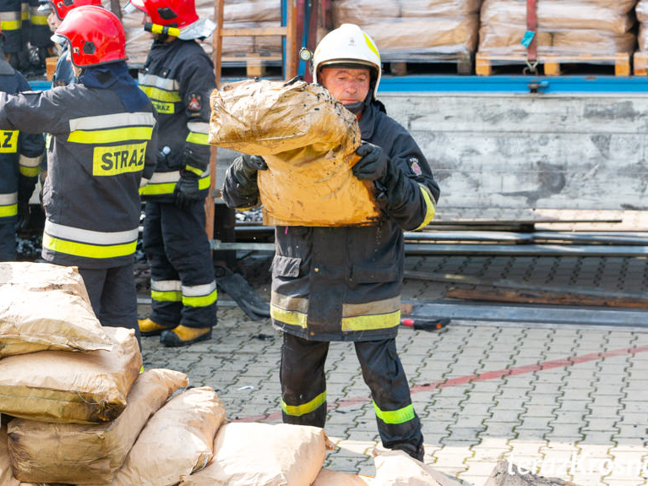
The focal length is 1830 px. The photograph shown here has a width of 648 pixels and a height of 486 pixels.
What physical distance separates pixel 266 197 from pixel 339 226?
34 centimetres

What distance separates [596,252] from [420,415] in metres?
5.90

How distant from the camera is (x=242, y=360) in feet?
37.5

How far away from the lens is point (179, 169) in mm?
11691

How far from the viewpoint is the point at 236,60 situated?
13.3 m

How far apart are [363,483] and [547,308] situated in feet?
23.1

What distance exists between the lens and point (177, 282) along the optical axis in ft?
40.6

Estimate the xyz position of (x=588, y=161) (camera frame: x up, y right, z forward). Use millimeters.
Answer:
(551, 1779, 12332)

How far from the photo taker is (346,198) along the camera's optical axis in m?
6.64

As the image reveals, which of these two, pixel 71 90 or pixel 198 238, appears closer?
pixel 71 90

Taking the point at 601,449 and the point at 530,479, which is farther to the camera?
the point at 601,449

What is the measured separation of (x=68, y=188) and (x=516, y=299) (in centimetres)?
519

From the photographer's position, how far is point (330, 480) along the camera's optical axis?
6.14 m

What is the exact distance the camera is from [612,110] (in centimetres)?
1220

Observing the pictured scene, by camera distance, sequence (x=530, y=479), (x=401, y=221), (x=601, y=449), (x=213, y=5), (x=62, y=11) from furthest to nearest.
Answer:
(x=213, y=5)
(x=62, y=11)
(x=601, y=449)
(x=401, y=221)
(x=530, y=479)

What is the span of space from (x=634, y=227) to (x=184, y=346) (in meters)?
7.13

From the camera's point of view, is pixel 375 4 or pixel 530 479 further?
pixel 375 4

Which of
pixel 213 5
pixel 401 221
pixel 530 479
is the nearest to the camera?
pixel 530 479

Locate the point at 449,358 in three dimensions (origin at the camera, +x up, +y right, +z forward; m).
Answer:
(-0.72, 0.77, 11.36)

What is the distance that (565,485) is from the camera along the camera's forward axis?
5.75 m

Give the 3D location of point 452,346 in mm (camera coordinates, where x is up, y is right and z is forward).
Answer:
(-667, 831, 11869)

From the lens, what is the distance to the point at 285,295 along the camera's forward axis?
24.3 ft

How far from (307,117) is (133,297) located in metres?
4.12
